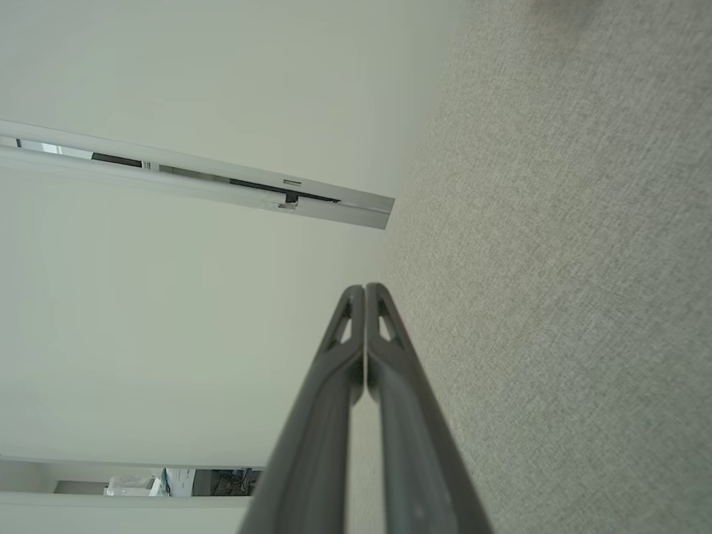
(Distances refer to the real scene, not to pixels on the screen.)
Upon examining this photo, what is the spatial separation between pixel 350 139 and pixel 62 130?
532 millimetres

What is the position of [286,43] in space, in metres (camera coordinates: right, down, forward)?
(-0.119, -0.383, 0.616)

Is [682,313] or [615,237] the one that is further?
[615,237]

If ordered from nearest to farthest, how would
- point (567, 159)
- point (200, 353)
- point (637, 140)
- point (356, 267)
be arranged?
point (637, 140) < point (567, 159) < point (356, 267) < point (200, 353)

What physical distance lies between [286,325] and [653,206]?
875 mm

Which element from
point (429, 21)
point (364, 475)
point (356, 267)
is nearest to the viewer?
point (364, 475)

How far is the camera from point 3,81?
1.940 ft

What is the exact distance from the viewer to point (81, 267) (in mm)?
791

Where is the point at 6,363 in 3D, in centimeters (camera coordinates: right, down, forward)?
(-91.6, 25.4, 91.1)

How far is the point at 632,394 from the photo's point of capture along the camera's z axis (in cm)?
13.8

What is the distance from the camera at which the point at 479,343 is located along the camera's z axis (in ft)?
0.750

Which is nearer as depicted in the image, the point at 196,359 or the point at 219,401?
the point at 196,359

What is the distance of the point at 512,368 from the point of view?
0.651ft

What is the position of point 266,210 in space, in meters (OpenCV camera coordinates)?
(-0.190, -0.120, 0.772)

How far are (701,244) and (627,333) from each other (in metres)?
0.041

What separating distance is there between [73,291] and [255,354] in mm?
453

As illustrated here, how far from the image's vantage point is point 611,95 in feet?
0.534

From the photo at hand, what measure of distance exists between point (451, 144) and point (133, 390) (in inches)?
42.83

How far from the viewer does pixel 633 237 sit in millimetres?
145

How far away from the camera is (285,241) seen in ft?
2.677

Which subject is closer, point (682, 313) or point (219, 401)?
point (682, 313)

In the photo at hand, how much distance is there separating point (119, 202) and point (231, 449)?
0.878 meters

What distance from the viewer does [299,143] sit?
70.8 centimetres
